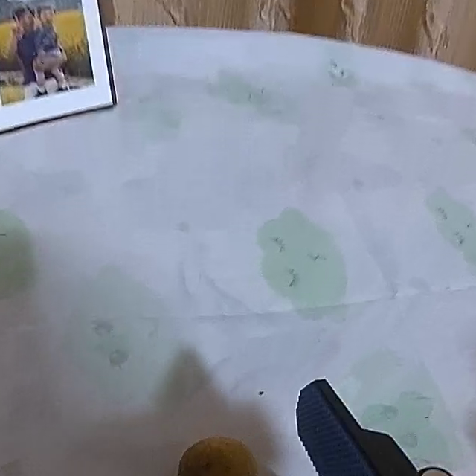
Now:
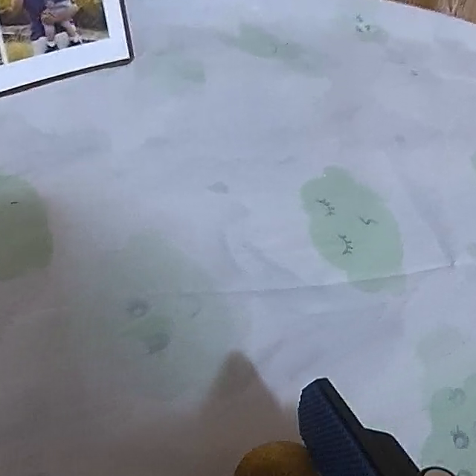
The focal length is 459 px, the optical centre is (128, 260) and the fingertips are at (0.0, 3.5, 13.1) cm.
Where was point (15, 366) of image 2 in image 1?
out of view
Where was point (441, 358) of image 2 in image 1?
[377, 377]
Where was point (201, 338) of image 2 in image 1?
[156, 354]
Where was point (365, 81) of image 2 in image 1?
[333, 126]
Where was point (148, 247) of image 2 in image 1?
[116, 277]
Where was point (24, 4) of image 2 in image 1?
[17, 51]
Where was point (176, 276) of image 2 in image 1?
[138, 302]
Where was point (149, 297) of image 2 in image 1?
[113, 319]
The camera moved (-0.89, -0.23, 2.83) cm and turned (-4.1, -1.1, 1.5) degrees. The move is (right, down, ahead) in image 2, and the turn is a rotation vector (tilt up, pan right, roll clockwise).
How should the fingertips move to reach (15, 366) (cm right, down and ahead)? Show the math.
In image 1: out of view, so can't triangulate
Estimated depth ≈ 14.4 cm
Right of the camera ≈ -3.7 cm
Down from the camera ≈ 3.5 cm
Offset = (right, down, depth) - fingertips = (-3.7, 3.5, 14.4) - (0.0, 3.5, 13.1) = (-3.7, 0.0, 1.3) cm
Between the fingers? maybe
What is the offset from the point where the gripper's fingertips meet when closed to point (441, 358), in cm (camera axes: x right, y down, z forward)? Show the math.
In image 1: (377, 377)
Lens distortion: too large to triangulate
Estimated depth ≈ 13.6 cm
Right of the camera ≈ 11.4 cm
Down from the camera ≈ 3.6 cm
Offset = (right, down, depth) - fingertips = (11.4, 3.6, 13.6) - (0.0, 3.5, 13.1) = (11.4, 0.1, 0.5) cm
Between the fingers? no
